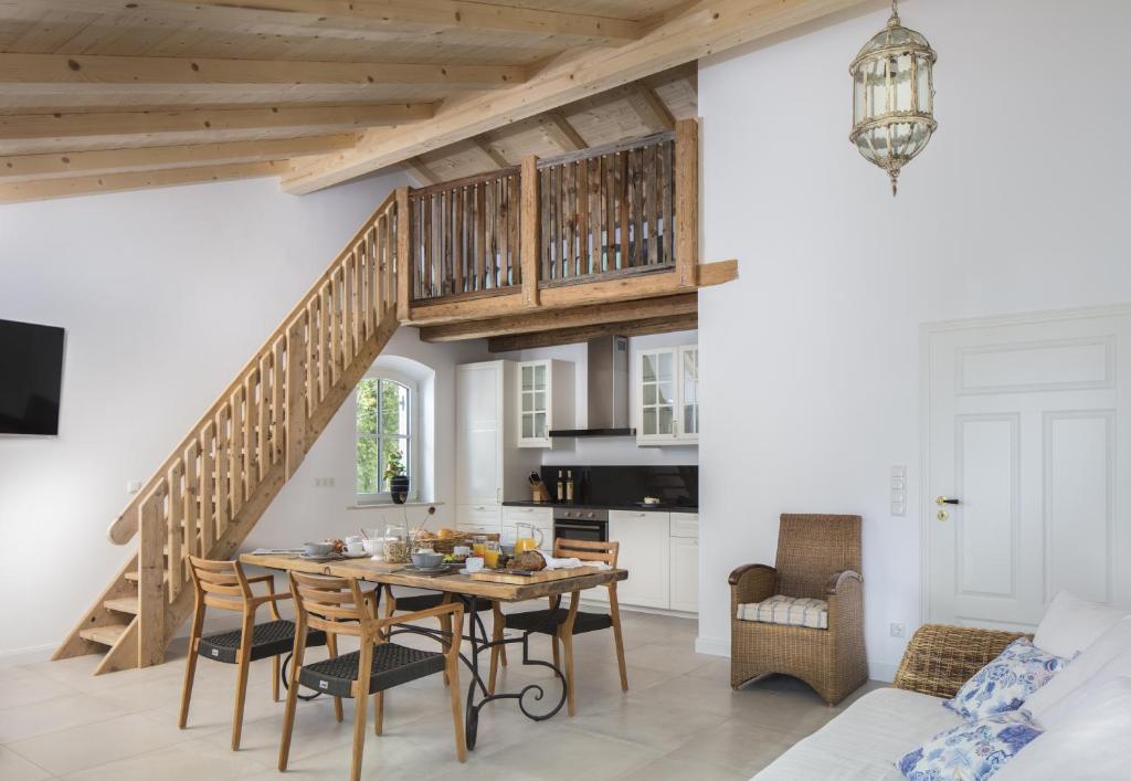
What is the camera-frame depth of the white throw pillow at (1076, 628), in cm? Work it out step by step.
Opposite edges: (1058, 594), (1130, 615)
Actual size parallel to the image plane ≈ 27.0 cm
Apparent size = sqrt((1130 - 1058)^2 + (615 - 594)^2) = 75 px
Focal length ≈ 820 px
Distance from the camera = focal length * actual size / apparent size = 820 * 27.0 / 75 = 295.2 cm
